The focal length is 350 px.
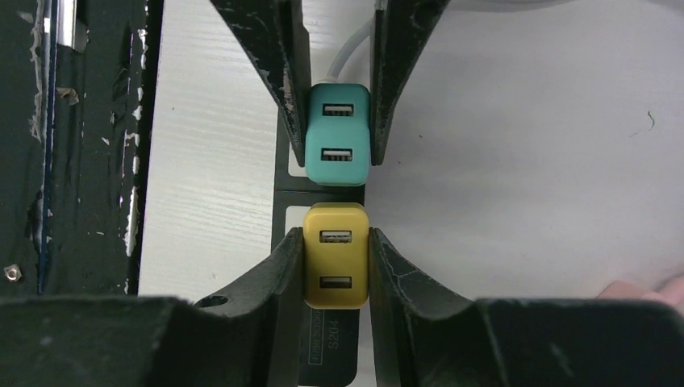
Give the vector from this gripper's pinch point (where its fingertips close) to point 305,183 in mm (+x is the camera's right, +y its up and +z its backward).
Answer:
(-16, 22, -27)

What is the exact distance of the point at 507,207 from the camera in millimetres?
217

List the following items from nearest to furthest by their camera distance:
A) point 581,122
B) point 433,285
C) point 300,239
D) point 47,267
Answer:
point 433,285 < point 300,239 < point 581,122 < point 47,267

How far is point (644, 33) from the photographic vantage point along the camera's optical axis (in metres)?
0.203

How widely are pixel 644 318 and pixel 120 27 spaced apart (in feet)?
0.918

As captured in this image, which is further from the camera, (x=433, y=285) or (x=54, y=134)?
(x=54, y=134)

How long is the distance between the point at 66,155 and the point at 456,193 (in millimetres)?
257

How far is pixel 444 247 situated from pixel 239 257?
0.134m

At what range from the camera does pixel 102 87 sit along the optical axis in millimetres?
225

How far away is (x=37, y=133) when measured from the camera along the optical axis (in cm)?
22.6

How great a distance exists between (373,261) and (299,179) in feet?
0.250

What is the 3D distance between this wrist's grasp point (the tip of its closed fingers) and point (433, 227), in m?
0.094

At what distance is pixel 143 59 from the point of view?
0.730 feet

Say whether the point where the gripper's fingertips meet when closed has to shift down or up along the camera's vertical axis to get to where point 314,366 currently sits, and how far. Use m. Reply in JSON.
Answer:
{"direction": "down", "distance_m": 0.076}

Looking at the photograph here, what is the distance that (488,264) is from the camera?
22.1cm

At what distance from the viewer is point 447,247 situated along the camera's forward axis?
0.727ft

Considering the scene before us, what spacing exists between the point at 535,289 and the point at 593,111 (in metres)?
0.115

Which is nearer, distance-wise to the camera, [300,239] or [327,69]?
[300,239]

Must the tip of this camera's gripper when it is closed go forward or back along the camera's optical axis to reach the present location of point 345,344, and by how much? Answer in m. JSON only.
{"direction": "forward", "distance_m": 0.033}

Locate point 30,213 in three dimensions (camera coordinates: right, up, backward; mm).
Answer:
(-208, -12, -232)

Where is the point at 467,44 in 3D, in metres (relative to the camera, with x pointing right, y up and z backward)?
(0.077, 0.091, -0.210)

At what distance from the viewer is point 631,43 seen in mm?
204

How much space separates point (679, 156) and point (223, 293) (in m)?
0.268

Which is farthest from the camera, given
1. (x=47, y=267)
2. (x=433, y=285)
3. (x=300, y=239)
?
(x=47, y=267)

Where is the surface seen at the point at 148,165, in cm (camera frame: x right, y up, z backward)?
(-12.7, 1.9, -22.9)

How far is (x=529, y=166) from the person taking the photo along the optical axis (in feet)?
0.701

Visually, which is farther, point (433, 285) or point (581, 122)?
point (581, 122)
